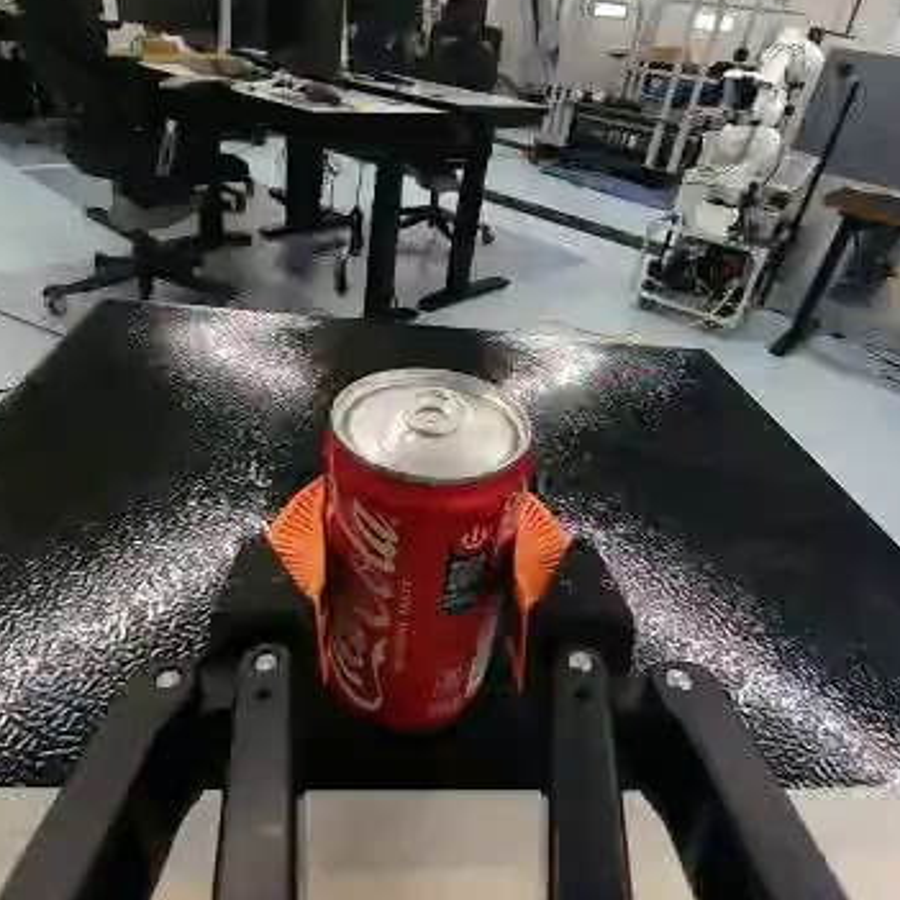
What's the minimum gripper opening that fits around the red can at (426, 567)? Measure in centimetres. 4.8 cm
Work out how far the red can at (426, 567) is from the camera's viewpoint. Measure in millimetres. 156 mm
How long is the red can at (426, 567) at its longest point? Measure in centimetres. 10.9 cm
